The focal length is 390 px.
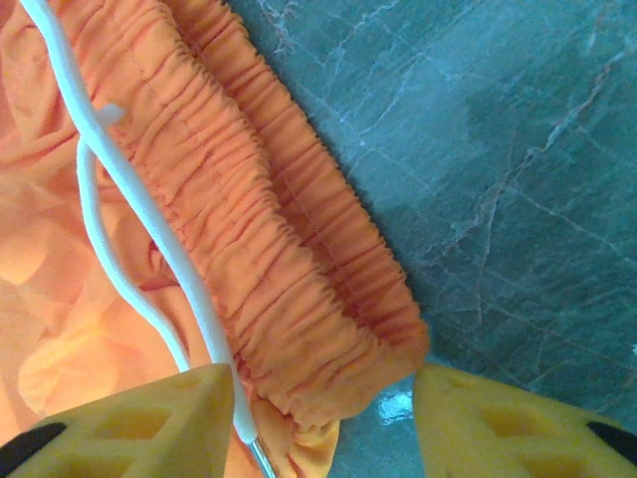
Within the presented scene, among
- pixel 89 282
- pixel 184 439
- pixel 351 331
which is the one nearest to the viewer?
pixel 184 439

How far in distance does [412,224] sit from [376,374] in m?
0.036

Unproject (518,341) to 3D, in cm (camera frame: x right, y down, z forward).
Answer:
(4.6, 2.5, 9.0)

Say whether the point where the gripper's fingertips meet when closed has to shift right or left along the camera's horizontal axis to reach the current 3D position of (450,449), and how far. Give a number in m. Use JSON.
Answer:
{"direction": "right", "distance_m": 0.023}

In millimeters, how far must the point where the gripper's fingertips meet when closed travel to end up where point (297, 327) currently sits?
18

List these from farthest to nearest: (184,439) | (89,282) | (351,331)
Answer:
1. (89,282)
2. (351,331)
3. (184,439)

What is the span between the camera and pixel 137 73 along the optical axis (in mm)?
90

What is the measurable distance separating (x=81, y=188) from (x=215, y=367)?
0.174ft

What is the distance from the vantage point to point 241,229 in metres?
0.088

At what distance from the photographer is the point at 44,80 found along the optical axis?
0.341ft

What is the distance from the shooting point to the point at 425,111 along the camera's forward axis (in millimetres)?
87

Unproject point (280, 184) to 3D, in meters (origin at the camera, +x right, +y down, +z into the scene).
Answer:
(-0.011, -0.013, 0.099)

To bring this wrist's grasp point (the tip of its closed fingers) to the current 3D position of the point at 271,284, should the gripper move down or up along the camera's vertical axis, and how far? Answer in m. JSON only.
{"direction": "up", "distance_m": 0.024}

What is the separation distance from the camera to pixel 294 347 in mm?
86

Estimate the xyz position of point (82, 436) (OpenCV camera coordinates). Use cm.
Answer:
(-3.8, 3.2, 6.1)

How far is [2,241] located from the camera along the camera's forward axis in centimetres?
11.6

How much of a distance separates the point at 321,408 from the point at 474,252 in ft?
0.164

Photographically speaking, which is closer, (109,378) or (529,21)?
(529,21)

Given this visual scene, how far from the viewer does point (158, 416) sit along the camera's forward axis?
0.231 ft

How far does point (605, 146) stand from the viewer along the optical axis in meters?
0.074

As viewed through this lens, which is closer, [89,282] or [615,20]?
[615,20]

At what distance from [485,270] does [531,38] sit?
4.9 cm

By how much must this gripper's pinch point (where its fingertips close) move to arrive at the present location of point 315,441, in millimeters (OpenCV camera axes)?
(-2, 18, 6)

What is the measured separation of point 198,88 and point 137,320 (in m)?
0.071

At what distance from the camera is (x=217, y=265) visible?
0.090 metres

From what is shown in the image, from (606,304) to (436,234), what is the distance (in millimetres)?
37

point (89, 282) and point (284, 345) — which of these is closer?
point (284, 345)
